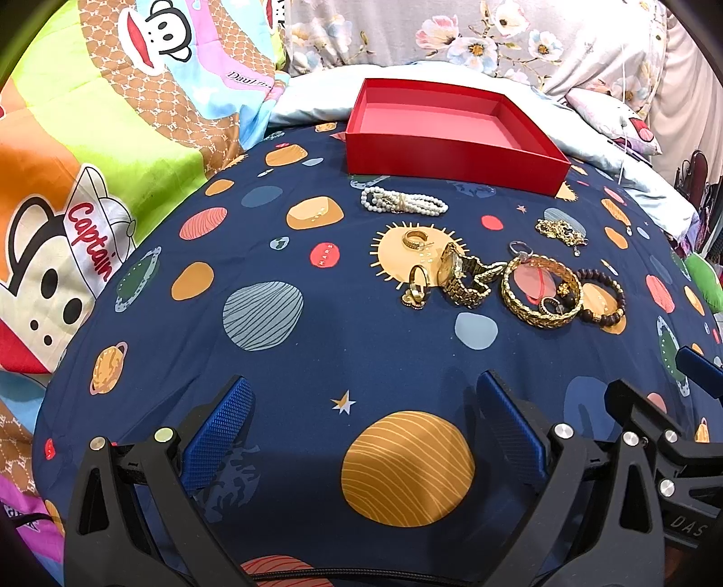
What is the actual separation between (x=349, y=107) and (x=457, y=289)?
40.1cm

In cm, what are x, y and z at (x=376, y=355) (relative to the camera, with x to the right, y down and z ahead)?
(0.7, 3.0, 13.2)

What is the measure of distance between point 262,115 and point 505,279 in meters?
0.46

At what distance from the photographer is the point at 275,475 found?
92 millimetres

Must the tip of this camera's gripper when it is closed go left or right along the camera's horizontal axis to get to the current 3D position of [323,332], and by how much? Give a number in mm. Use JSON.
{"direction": "left", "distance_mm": 20}

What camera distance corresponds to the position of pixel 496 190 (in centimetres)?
23.9

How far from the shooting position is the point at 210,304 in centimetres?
15.3

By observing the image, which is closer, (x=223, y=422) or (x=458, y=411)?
(x=223, y=422)

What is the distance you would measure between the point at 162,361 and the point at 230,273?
74 mm

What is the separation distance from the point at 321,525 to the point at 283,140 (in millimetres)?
452

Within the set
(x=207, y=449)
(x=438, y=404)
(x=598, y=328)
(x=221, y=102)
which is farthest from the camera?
(x=221, y=102)

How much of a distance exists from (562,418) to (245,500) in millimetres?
151

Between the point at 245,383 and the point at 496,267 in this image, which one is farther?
the point at 496,267

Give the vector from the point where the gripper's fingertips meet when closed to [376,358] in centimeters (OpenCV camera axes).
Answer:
(0.7, -0.4, 0.0)

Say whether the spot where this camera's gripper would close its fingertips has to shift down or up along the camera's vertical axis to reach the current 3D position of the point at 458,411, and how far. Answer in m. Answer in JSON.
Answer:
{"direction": "down", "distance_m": 0.018}

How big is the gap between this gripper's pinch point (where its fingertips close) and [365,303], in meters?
0.04

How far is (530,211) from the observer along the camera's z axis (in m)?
0.22

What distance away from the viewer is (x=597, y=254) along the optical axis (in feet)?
0.60

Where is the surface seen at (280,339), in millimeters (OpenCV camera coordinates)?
(-42, 23, 138)

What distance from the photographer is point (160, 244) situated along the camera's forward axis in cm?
20.3

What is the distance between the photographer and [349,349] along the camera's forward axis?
13.4 cm

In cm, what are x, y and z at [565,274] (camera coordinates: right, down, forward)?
(14.0, -1.3, 15.3)

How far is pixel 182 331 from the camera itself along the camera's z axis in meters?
0.14

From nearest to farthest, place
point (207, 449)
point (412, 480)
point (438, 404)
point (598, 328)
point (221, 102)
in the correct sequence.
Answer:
point (207, 449), point (412, 480), point (438, 404), point (598, 328), point (221, 102)

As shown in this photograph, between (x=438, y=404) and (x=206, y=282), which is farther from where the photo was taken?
(x=206, y=282)

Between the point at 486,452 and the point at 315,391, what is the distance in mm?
82

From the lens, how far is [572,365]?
0.12 metres
